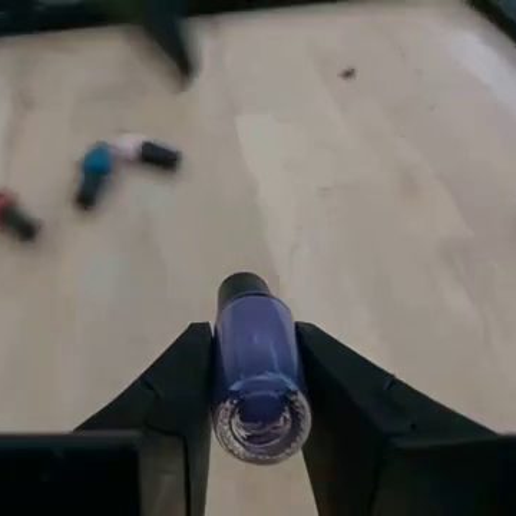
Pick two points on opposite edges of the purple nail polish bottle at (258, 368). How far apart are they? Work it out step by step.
Real size: about 1.5 cm
Endpoints: (217, 368), (301, 368)
Size in pixels = 301 - 217 = 84 px
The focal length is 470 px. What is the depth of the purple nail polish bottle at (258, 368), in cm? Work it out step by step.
Distance = focal length * real size / size in pixels = 470 * 1.5 / 84 = 8.4 cm
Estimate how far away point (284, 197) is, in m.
0.327
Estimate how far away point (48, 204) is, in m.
0.333
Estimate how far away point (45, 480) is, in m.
0.036
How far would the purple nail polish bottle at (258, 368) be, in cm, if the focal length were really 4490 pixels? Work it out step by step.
Distance = focal length * real size / size in pixels = 4490 * 1.5 / 84 = 80.2 cm
